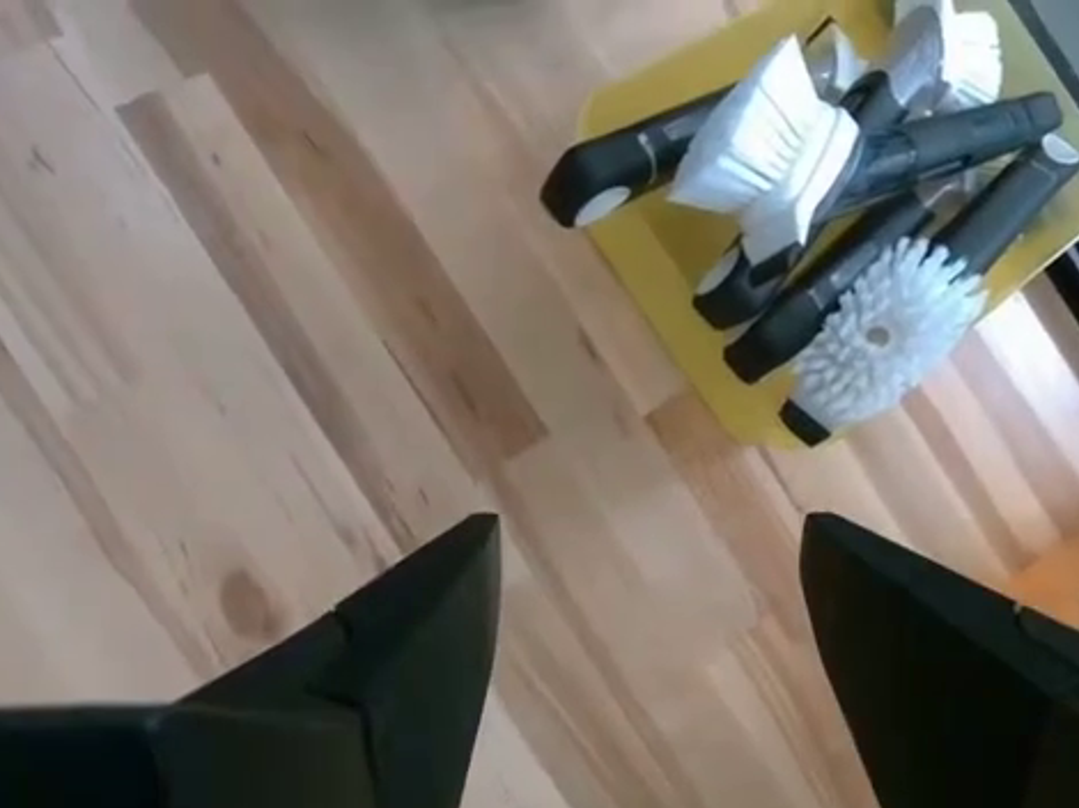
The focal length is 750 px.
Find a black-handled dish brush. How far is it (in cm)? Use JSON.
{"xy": [912, 306], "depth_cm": 27.4}
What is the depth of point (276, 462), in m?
0.327
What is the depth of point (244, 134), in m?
0.344
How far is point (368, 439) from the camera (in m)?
0.339
